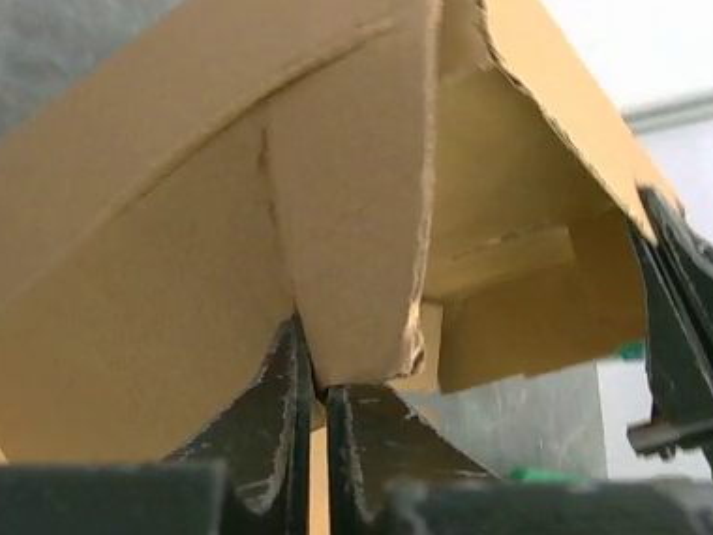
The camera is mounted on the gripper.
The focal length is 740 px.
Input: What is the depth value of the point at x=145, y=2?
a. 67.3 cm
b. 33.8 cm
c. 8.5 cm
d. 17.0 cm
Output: b. 33.8 cm
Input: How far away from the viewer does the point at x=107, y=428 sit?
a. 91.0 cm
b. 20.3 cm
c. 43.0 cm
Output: b. 20.3 cm
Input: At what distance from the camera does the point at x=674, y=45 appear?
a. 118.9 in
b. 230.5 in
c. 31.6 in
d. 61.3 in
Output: c. 31.6 in
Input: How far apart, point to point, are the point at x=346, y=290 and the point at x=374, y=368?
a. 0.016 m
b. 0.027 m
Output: a. 0.016 m
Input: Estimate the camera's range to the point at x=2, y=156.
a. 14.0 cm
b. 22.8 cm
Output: b. 22.8 cm
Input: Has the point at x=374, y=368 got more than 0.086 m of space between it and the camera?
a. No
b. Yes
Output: b. Yes
